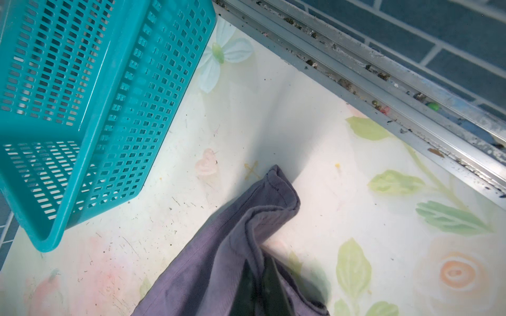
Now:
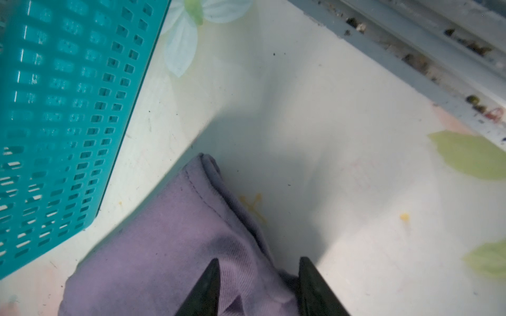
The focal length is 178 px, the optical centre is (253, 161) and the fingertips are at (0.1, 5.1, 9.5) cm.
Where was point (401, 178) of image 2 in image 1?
[334, 143]
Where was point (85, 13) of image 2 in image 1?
[157, 53]
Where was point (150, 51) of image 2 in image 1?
[189, 78]
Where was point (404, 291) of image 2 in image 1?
[340, 209]
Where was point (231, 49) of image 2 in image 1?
[240, 77]
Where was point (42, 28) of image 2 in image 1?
[137, 61]
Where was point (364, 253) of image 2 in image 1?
[317, 189]
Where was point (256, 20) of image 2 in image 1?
[255, 61]
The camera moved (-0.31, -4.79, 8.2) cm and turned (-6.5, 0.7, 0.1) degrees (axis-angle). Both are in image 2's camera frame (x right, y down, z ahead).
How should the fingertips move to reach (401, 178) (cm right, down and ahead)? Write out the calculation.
Match in image 1: (334, 143)
Lens distortion: small
Without the rotation = (334, 143) rotated by (6.5, -0.7, -0.1) degrees = (333, 122)
Parallax in x = 333 - 401 = -68 px
Pixels from centre = 333 - 253 = 80 px
Depth = (focal length * move right - pixels from centre * move ahead) / parallax = (178 * (-0.31) - 80 * 8.2) / (-68) = (-55.18 - 656) / (-68) = -711.18 / (-68) = 10.5 cm
Right of the camera = (x - centre x) * depth / focal length = (401 - 253) * 10.5 / 178 = 8.7 cm
Down from the camera = (y - centre y) * depth / focal length = (178 - 161) * 10.5 / 178 = 1.0 cm
Offset = (right, down, depth) - fingertips = (8.7, 1.0, 10.5) - (0.1, 5.1, 9.5) = (8.6, -4.1, 1.0) cm
Between the fingers? no
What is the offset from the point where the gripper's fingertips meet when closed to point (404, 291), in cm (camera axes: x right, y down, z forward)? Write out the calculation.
Match in image 1: (340, 209)
Lens distortion: small
Without the rotation = (340, 209) rotated by (6.5, -0.7, -0.1) degrees = (335, 188)
Parallax in y = 188 - 291 = -103 px
Pixels from centre = 188 - 161 = 27 px
Depth = (focal length * move down - pixels from centre * move ahead) / parallax = (178 * (-4.79) - 27 * 8.2) / (-103) = (-852.62 - 221.4) / (-103) = -1074.02 / (-103) = 10.4 cm
Right of the camera: about 8.9 cm
Down from the camera: about 7.1 cm
Offset = (right, down, depth) - fingertips = (8.9, 7.1, 10.4) - (0.1, 5.1, 9.5) = (8.8, 2.0, 0.9) cm
Between the fingers? no
